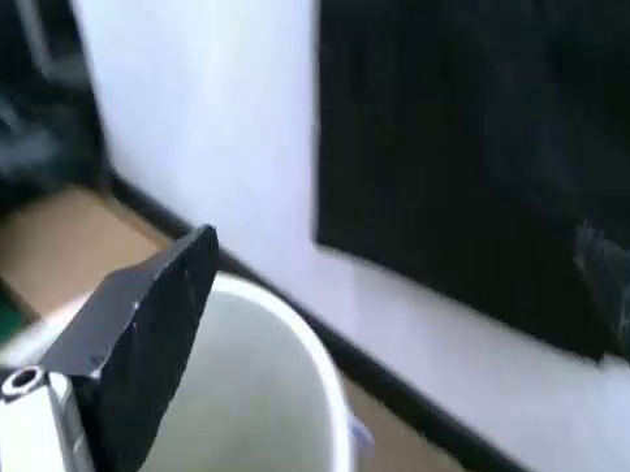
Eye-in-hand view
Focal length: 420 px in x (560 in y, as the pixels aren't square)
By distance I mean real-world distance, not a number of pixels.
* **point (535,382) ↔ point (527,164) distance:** 20.0 cm
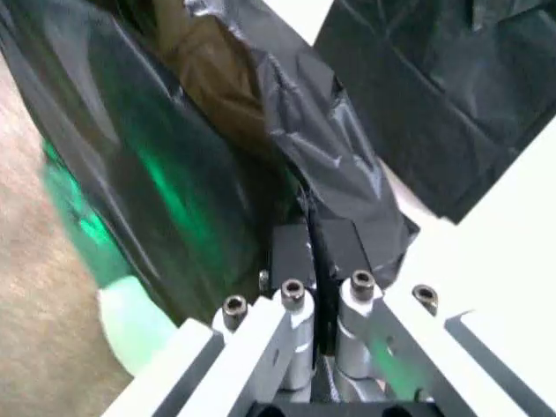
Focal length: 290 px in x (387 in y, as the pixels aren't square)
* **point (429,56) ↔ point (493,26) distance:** 7.7 cm
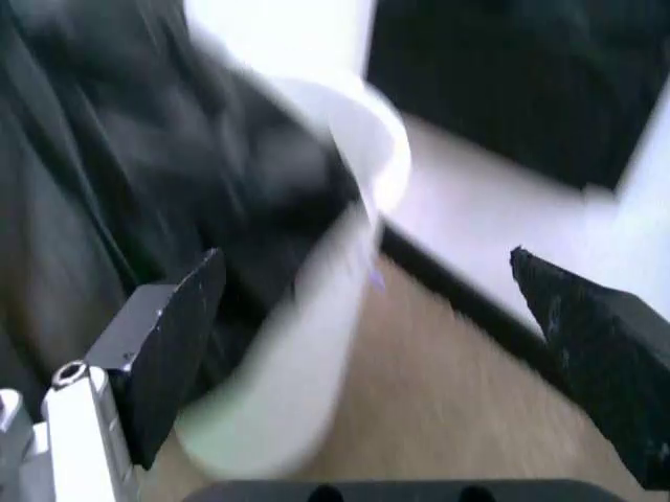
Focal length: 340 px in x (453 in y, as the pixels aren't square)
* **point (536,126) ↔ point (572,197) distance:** 8.3 cm
